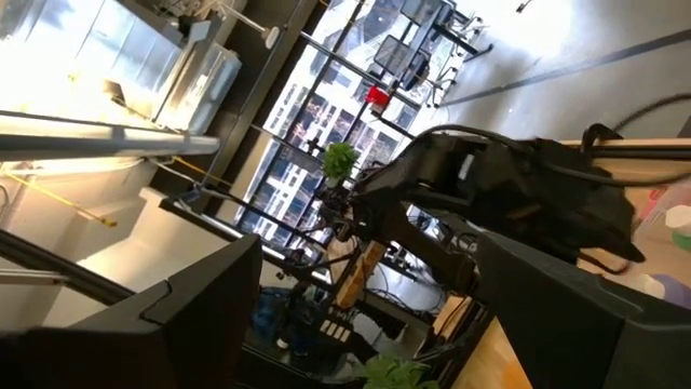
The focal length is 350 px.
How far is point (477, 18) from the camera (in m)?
4.688
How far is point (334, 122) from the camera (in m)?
4.252
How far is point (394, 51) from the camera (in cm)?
428.7
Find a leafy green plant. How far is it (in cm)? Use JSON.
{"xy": [390, 373], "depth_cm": 65.4}
